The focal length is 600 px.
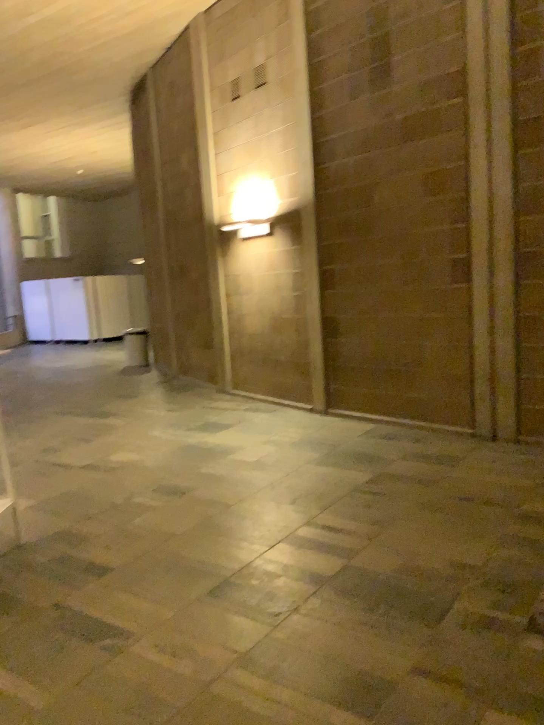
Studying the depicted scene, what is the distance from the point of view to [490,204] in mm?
4867

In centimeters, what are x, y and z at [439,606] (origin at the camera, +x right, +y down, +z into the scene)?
(74, 111, 266)

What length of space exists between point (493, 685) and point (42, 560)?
241cm

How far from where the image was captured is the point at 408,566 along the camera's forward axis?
3.04 meters

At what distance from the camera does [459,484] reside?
4133 millimetres

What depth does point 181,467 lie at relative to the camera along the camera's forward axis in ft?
16.1

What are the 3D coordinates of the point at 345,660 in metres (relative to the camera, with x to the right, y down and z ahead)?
(0.29, 1.18, 2.33)

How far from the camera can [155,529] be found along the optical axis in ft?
12.2

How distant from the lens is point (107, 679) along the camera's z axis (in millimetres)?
2297

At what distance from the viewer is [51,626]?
2693 mm

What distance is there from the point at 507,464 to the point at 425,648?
2.41 meters

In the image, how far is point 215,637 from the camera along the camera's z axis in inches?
99.6

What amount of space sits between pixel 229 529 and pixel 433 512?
4.11 ft

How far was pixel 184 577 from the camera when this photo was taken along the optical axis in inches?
121

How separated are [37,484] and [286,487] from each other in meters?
1.99

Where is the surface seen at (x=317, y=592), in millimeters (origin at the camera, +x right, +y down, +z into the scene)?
(221, 1126, 2850)

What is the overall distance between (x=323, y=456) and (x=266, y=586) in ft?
6.88
